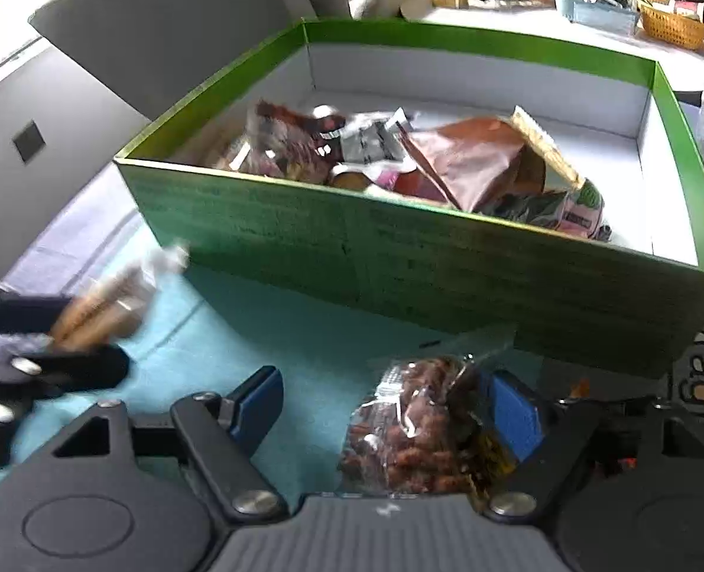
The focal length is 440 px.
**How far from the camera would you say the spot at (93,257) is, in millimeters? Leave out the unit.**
257

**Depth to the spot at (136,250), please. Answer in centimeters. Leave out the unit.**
25.5

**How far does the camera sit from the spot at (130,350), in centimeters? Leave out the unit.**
20.4

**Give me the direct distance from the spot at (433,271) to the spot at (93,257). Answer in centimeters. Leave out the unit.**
22.5

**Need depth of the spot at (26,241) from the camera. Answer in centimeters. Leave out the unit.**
98.4

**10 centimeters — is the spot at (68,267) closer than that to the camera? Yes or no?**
no

